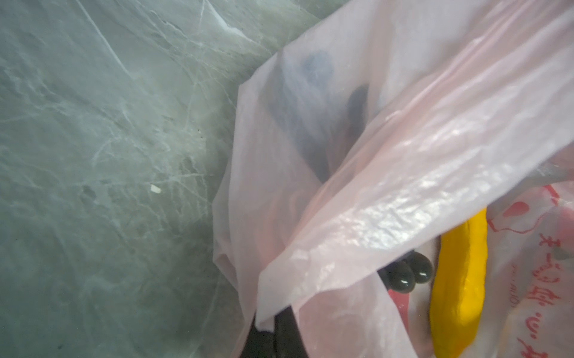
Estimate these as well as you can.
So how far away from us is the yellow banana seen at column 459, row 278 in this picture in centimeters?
14.9
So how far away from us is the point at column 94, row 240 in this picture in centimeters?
10.1
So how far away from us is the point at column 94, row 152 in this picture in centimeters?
10.8
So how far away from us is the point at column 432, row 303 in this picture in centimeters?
16.2
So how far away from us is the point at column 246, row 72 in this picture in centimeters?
14.9
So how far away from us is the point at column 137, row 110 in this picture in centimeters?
11.9
